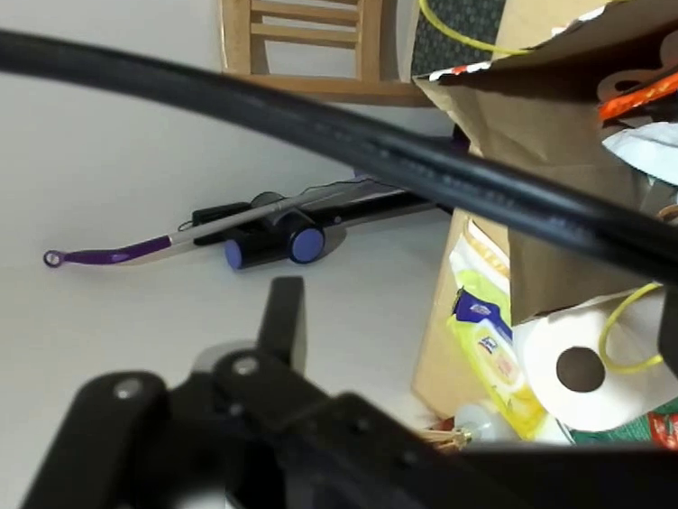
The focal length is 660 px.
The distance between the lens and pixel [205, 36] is 135 centimetres.
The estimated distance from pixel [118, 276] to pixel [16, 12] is 52 centimetres.
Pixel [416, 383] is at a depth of 113 centimetres.
